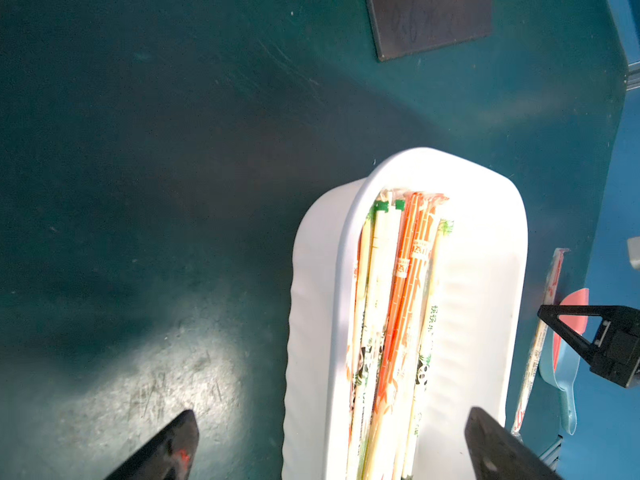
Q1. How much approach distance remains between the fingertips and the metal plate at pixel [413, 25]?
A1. 15.8 centimetres

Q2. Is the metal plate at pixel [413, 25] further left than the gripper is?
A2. no

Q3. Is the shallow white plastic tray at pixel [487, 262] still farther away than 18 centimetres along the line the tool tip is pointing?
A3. no

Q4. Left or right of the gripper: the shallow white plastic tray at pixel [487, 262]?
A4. right

